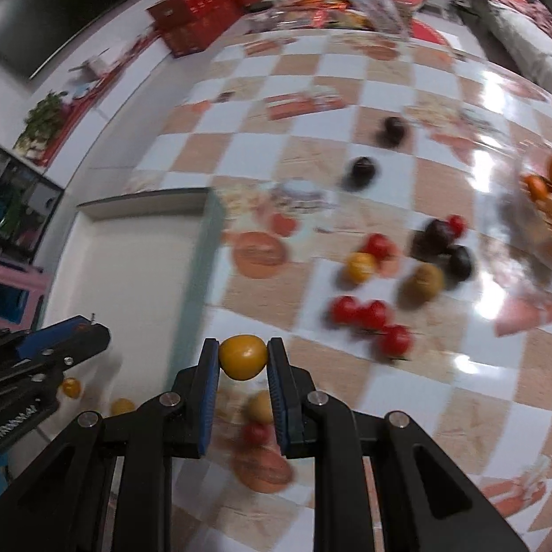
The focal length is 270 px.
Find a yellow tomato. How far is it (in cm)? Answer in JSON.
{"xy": [242, 353], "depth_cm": 10.6}
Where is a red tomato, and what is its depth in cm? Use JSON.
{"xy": [345, 307], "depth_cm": 17.3}
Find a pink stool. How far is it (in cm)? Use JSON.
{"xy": [16, 299], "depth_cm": 108.9}
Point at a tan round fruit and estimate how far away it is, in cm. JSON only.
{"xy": [259, 411], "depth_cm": 16.7}
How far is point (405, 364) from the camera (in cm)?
15.9
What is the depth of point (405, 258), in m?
0.180
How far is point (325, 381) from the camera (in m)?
0.177
